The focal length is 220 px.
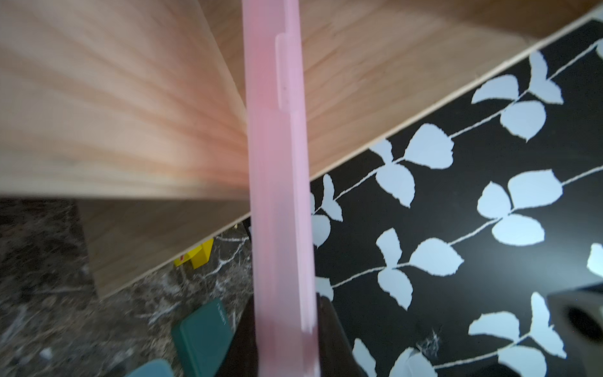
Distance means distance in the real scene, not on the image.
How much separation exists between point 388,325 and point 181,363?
1.517 ft

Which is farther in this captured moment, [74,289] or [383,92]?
[74,289]

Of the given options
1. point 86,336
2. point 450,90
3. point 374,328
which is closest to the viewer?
point 374,328

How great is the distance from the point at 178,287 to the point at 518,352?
2.193 feet

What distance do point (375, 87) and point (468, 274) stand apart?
0.527 m

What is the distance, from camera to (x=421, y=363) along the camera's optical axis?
51.1 cm

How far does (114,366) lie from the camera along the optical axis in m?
0.197

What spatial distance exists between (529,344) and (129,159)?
0.723 meters

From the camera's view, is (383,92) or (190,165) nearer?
(190,165)

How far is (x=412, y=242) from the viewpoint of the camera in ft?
1.723

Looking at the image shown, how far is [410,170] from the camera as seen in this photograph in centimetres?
53.2

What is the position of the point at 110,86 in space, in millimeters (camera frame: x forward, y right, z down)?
(61, -57, -28)

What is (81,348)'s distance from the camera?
182mm

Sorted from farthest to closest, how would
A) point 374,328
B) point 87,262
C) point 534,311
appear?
point 534,311
point 87,262
point 374,328

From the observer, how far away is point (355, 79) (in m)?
0.157

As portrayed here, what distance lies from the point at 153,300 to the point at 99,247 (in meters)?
0.086

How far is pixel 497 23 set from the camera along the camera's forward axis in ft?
0.445

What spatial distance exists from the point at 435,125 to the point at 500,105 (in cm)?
13.3

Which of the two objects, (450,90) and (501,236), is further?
(501,236)

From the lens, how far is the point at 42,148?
0.042 meters

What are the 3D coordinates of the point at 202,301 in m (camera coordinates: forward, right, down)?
(0.312, -0.145, 0.153)

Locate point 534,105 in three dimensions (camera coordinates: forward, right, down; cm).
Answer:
(47.7, 49.8, -16.8)

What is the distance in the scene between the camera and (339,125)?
0.158 m
